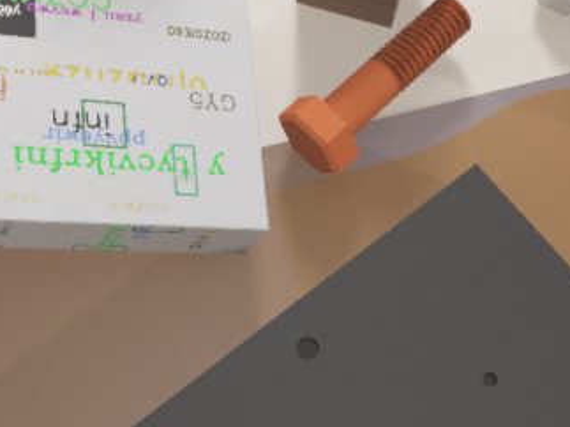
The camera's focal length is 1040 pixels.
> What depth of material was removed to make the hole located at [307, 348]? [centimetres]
0.5
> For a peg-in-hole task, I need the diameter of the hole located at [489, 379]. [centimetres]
0.4
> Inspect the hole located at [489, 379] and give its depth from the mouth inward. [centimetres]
0.5
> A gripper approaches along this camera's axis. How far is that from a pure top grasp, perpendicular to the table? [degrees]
20
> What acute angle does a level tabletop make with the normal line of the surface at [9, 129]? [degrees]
69
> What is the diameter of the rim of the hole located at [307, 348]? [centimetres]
0.7
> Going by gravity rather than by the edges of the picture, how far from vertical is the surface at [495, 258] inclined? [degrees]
90
